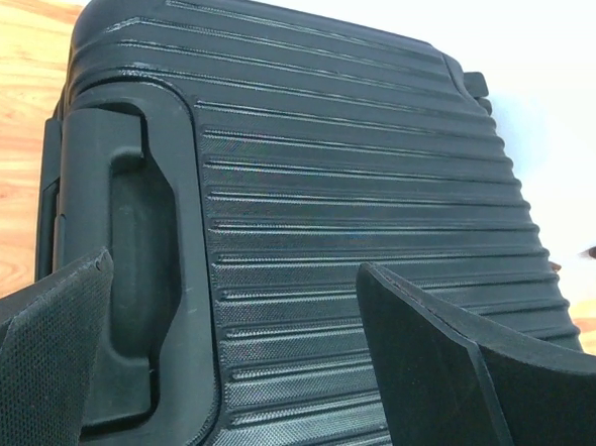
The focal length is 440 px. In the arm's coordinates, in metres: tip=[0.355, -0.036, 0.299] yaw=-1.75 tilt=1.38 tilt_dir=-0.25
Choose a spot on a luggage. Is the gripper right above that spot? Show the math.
Luggage: pixel (272, 153)
Going straight down, the gripper lands at: (178, 312)
Gap right in the image ≈ 0.048 m
Gap up in the image ≈ 0.101 m
Image right, in the arm's axes = (cos(yaw), sin(yaw)) = (cos(-1.75), sin(-1.75)) = (-0.178, -0.984)
Image up, in the arm's axes = (-sin(yaw), cos(yaw)) = (0.984, -0.178)
Move = gap right × image right + gap up × image up = 0.048 × (-0.178, -0.984) + 0.101 × (0.984, -0.178) = (0.091, -0.065) m
New position = tip + move = (0.355, -0.036) + (0.091, -0.065) = (0.446, -0.101) m
Length of the move = √(0.091² + (-0.065)²) = 0.112 m
Lined up (within 0.02 m)? 0.112 ≥ 0.02, so no
